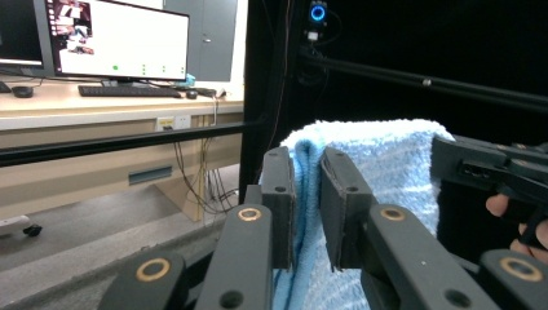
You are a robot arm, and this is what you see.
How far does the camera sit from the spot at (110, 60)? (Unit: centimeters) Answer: 137.8cm
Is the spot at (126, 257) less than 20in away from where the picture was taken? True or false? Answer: false
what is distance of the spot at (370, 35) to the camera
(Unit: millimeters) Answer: 1083mm
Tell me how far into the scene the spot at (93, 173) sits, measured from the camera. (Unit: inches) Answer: 47.7in
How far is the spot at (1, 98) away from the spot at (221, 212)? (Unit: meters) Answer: 1.183m
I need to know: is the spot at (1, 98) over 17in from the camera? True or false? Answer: true
